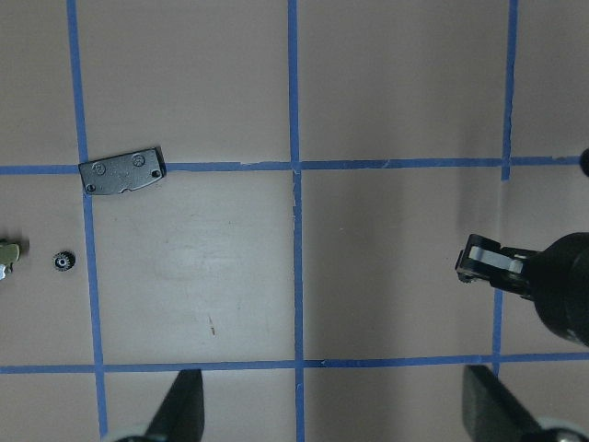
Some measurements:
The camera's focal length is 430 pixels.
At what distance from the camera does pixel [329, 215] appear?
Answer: Estimated at 49.7 centimeters.
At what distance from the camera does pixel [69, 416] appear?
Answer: Estimated at 52.3 centimeters.
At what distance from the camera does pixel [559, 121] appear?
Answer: Estimated at 48.8 centimeters.
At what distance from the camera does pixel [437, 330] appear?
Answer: Estimated at 51.7 centimeters.
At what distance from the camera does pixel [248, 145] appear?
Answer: Estimated at 48.5 centimeters.
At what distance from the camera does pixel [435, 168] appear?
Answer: Estimated at 49.3 centimeters.
